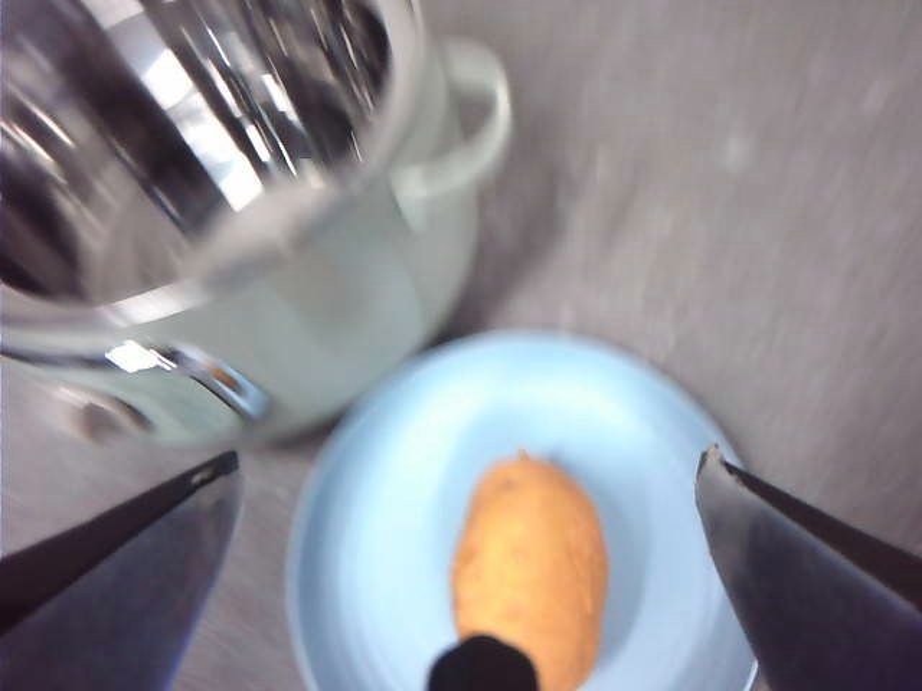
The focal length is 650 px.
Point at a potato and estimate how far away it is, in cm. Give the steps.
Position in the image: (529, 576)
Opposite edges: (520, 648), (544, 462)
Size in the image = √((544 - 520)² + (648 - 462)²) = 188 px
True size ≈ 7.0 cm
Depth = focal length · true size / size in the image = 650 · 7.0 / 188 = 24.2 cm
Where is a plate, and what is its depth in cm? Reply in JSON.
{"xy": [385, 497], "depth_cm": 31.6}
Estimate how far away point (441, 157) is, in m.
0.263
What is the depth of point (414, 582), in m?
0.296
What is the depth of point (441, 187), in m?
0.255
